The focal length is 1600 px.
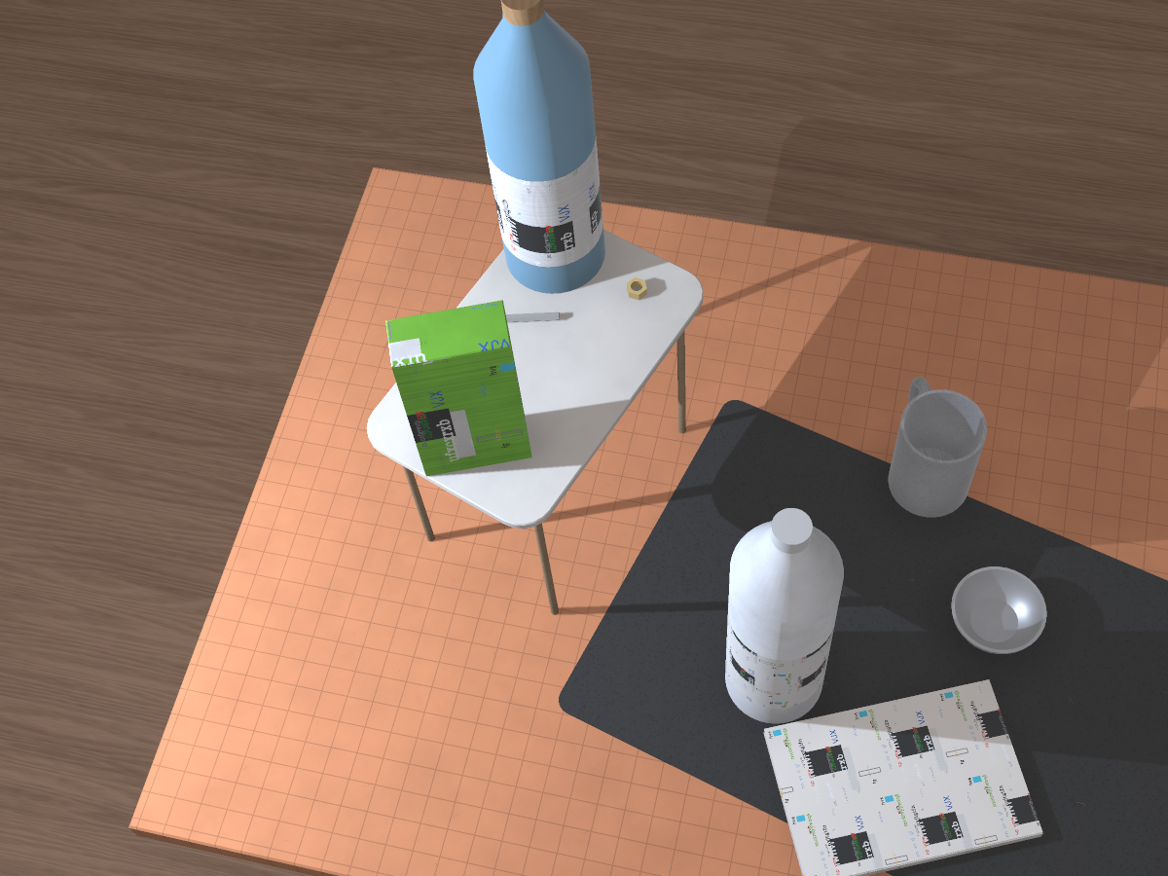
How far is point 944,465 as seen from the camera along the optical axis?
55.92 inches

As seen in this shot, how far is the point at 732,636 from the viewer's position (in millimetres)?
1315

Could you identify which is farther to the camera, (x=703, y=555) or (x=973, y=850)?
(x=703, y=555)

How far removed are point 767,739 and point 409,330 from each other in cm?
50.7

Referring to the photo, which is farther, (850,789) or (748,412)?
(748,412)

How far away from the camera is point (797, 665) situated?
1.30m

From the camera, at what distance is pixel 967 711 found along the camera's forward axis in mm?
1406

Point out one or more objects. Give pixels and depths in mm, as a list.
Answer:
- nut (637, 283): 1376 mm
- box (459, 386): 1192 mm

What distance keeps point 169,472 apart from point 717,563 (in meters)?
1.29

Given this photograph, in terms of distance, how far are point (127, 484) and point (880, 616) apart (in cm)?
145.6

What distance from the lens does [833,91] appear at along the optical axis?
111.20 inches

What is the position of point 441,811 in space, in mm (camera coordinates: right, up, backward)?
(-125, -327, -1403)

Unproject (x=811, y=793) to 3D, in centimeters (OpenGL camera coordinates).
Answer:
(19.6, -30.7, -137.9)

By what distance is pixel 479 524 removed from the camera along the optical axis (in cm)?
153.7

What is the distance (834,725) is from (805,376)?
367 millimetres

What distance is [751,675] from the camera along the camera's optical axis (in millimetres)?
1337

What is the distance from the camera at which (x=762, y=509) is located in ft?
5.00
